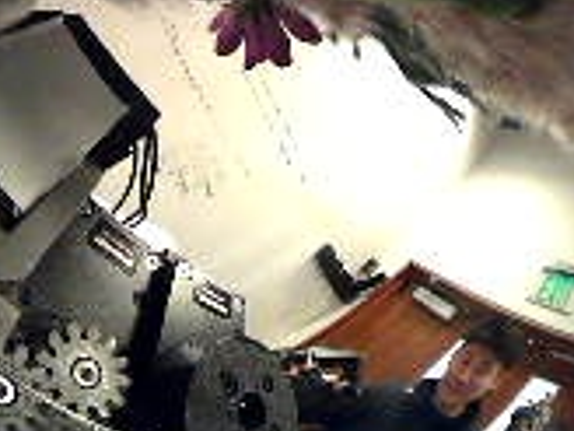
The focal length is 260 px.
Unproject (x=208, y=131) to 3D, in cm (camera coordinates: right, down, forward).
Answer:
(-32.0, -32.4, 101.7)

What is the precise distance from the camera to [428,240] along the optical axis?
1.59 metres

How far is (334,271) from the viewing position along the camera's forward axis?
141.1 centimetres

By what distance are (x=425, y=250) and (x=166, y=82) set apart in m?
1.63

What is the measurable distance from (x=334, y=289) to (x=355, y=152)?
737mm

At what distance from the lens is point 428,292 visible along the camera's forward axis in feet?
4.68

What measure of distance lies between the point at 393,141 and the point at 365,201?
341 millimetres

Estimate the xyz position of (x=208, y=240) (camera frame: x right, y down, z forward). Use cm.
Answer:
(-33.3, 12.0, 118.5)

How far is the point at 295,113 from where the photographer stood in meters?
1.11

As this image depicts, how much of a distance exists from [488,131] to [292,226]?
5.393ft

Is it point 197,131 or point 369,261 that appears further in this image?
point 369,261

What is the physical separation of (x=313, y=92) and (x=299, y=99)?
0.08m

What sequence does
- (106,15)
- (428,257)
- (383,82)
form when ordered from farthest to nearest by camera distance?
(428,257)
(383,82)
(106,15)

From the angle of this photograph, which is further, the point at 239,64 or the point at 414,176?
the point at 414,176

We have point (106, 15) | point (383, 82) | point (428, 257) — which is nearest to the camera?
point (106, 15)

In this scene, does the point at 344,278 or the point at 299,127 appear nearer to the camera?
the point at 299,127

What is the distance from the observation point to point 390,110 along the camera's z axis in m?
1.28

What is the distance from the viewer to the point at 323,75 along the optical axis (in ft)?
3.57

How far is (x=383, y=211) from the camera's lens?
1.47 meters

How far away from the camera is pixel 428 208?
5.301 ft

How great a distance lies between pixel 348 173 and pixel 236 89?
2.209 feet

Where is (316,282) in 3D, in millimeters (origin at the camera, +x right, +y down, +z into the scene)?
(153, 350, 1467)

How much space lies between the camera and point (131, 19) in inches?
28.79
